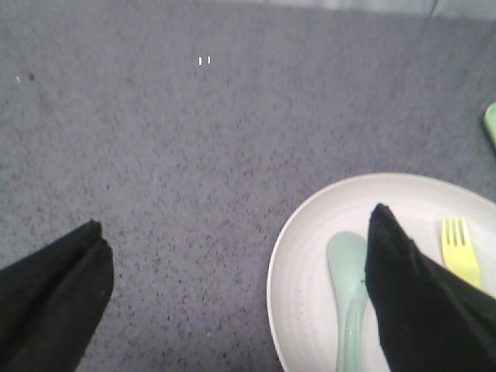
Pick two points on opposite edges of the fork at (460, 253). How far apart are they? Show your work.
Physical size: about 2.6 cm
Endpoints: (443, 259), (474, 250)
Size in pixels = sqrt((474 - 443)^2 + (259 - 250)^2) = 32 px
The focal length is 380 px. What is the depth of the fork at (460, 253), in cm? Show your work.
Depth = focal length * physical size / size in pixels = 380 * 2.6 / 32 = 30.9 cm
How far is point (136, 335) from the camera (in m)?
0.274
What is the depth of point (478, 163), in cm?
39.3
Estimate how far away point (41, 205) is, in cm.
34.2
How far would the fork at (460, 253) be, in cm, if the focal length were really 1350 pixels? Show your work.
Depth = focal length * physical size / size in pixels = 1350 * 2.6 / 32 = 109.7 cm
